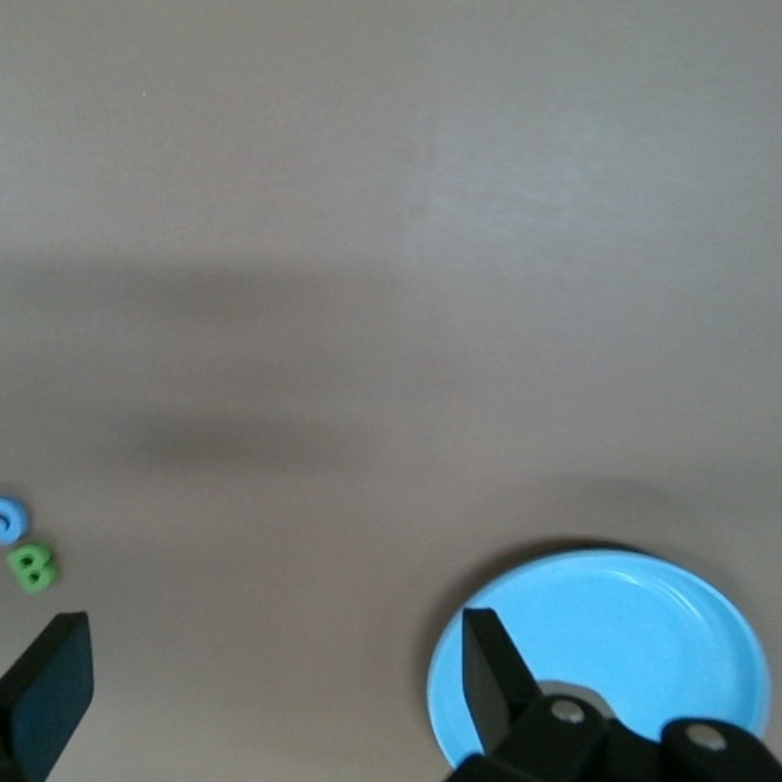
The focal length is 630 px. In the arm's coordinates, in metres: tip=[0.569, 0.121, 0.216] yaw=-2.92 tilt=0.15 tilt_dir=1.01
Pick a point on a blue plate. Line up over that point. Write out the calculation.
Blue plate: at (624, 626)
Spot straight below the gripper: (336, 411)
Gap right in the image ≈ 0.181 m
Gap up in the image ≈ -0.136 m
Image right, in the arm's axes = (cos(yaw), sin(yaw)) = (cos(-2.92), sin(-2.92)) = (-0.976, -0.220)
Image up, in the arm's axes = (-sin(yaw), cos(yaw)) = (0.220, -0.976)
Move = gap right * image right + gap up * image up = 0.181 * (-0.976, -0.220) + (-0.136) * (0.220, -0.976) = (-0.207, 0.093) m
New position = tip + move = (0.569, 0.121) + (-0.207, 0.093) = (0.362, 0.214) m
Length of the move = sqrt((-0.207)^2 + 0.093^2) = 0.227 m
Lined up before moving (within 0.02 m)? 0.227 >= 0.02, so no
